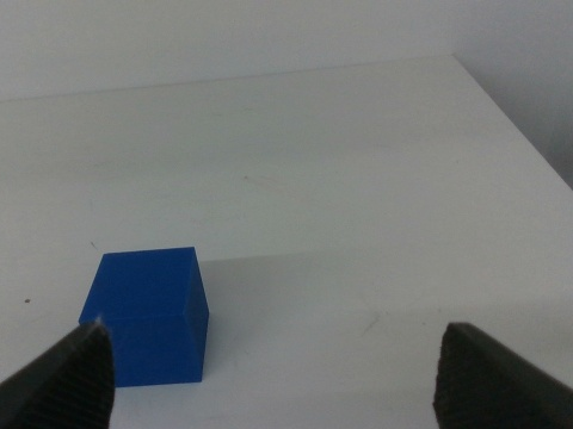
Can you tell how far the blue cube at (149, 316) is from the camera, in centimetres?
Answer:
24.4cm
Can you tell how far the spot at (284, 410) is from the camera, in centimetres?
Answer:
25.7cm
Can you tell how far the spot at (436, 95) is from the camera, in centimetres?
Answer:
54.7cm
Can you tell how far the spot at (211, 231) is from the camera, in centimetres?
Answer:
38.3cm
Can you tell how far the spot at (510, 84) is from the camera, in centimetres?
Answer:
66.0cm
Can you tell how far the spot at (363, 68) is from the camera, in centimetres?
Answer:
62.3cm
